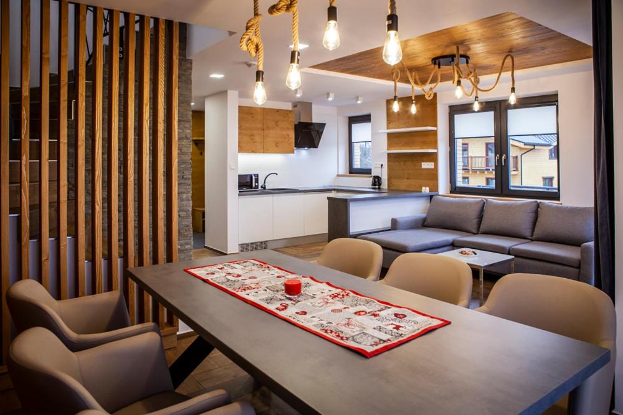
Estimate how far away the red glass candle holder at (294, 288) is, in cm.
201.8
